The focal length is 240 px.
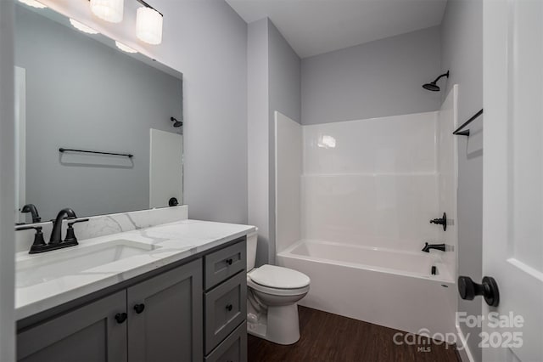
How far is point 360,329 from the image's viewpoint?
1.96 meters

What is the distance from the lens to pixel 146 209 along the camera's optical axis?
1.44 meters

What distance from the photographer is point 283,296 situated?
170 cm

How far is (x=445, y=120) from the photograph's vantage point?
7.00 feet

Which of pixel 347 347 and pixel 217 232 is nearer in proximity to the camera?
pixel 217 232

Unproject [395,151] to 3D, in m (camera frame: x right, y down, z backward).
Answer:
(1.37, -0.32, -2.63)

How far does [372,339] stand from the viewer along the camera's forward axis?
1.84 metres

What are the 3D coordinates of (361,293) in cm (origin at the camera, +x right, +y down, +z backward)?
(78, 98, -209)

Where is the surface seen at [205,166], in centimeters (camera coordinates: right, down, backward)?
(-52, -12, -188)

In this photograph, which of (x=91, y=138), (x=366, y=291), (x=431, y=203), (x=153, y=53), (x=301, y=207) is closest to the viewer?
(x=91, y=138)

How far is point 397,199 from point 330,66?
5.79 feet

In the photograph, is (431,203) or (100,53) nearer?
(100,53)

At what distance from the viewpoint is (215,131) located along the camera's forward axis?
1.97m

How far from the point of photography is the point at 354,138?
2828 millimetres

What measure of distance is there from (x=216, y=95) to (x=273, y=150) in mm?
756

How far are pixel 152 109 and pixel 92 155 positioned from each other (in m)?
0.48

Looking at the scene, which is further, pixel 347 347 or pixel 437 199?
pixel 437 199

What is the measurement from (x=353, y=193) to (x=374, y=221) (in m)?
0.38

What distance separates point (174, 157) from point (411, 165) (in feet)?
7.69

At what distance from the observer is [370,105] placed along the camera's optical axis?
2.76 metres

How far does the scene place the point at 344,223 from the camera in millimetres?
2834

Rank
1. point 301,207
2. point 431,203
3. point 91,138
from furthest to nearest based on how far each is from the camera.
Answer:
point 301,207, point 431,203, point 91,138

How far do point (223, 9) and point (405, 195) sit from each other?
2.50 meters
